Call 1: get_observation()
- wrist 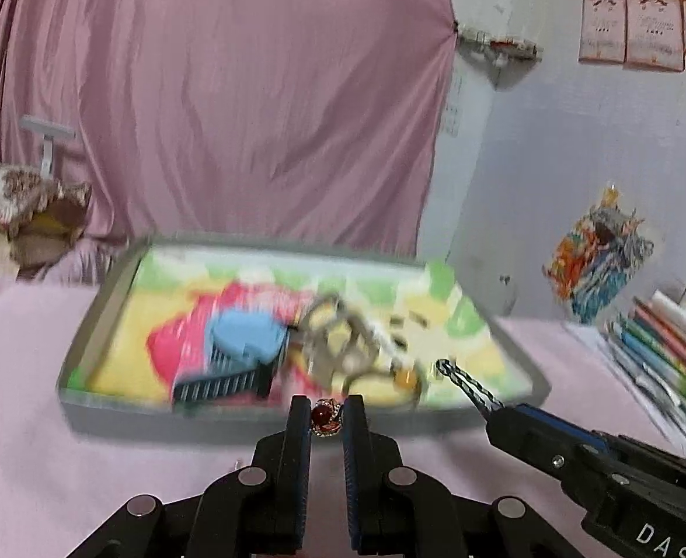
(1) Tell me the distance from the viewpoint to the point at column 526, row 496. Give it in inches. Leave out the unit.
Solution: 7.3
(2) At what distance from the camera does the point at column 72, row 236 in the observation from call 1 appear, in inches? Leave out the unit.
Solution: 36.4
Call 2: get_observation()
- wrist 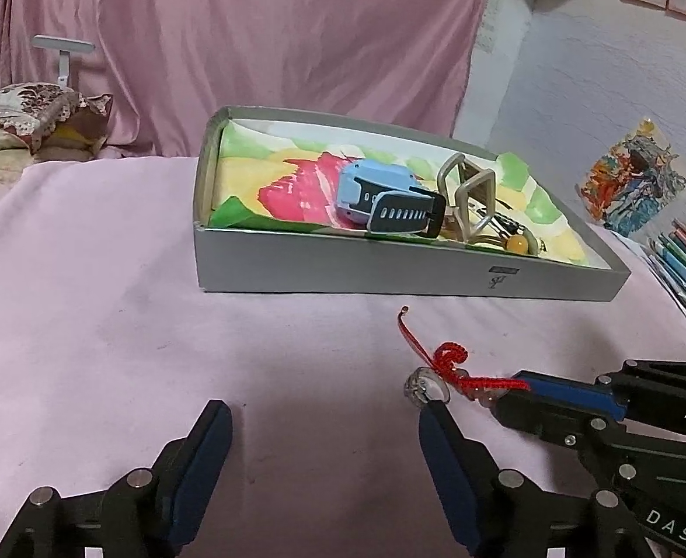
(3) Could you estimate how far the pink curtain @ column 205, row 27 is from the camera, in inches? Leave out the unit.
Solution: 34.1
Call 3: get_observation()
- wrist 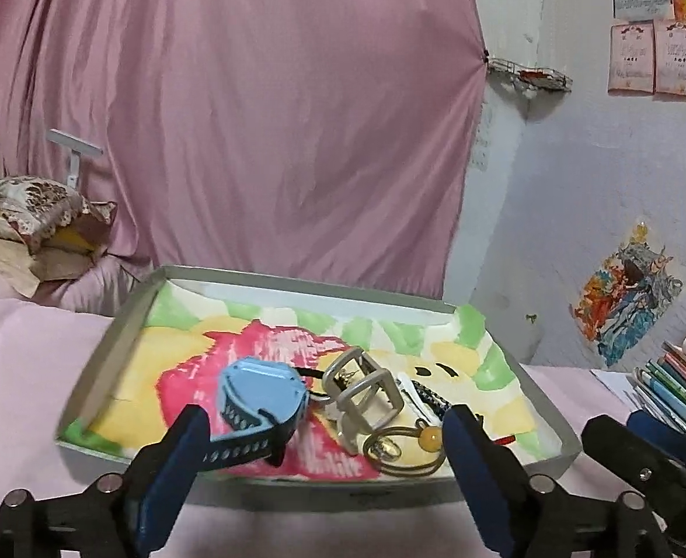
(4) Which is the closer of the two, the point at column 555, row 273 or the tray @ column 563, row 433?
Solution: tray @ column 563, row 433
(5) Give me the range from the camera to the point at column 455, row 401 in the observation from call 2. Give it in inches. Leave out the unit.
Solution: 5.8
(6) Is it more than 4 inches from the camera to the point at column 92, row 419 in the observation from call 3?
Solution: Yep.
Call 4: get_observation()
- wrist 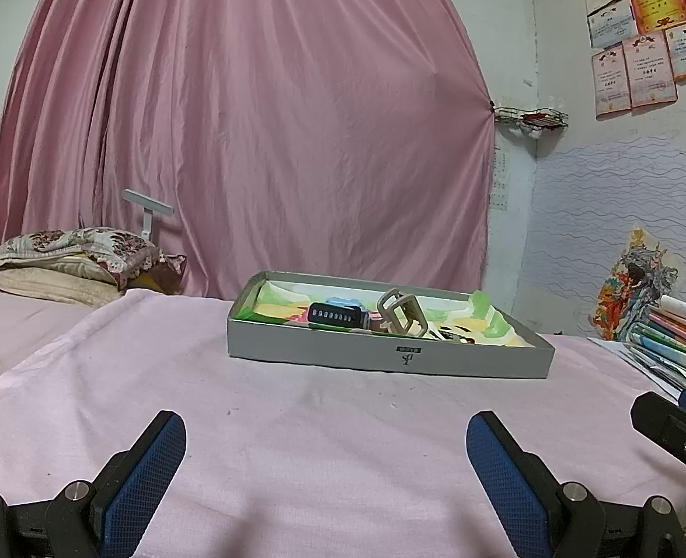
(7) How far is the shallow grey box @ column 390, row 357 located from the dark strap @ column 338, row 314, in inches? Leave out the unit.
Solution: 2.4
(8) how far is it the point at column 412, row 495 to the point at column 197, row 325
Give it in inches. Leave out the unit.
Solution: 11.5
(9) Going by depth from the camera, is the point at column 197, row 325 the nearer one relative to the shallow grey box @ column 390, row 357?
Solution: Nope.
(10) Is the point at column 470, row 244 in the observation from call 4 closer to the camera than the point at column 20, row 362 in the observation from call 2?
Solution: Nope.
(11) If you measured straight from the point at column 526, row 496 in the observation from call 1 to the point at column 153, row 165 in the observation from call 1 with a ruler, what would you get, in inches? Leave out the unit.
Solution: 49.7
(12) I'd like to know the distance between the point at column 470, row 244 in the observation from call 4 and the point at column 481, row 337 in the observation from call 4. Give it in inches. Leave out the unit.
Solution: 41.7
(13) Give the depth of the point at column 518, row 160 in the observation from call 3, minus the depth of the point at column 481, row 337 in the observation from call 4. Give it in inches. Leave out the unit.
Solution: 31.5
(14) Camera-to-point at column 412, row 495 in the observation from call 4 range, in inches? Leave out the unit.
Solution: 6.7
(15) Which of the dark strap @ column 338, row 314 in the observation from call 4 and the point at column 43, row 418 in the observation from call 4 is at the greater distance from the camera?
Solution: dark strap @ column 338, row 314 in the observation from call 4
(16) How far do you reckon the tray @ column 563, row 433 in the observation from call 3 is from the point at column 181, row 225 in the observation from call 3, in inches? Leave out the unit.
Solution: 47.4
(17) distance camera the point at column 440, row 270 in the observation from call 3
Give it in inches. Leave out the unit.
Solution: 53.8
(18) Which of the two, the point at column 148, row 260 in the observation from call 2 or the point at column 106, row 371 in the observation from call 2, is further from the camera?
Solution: point at column 148, row 260 in the observation from call 2
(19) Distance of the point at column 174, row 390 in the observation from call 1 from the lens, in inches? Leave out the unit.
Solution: 5.5
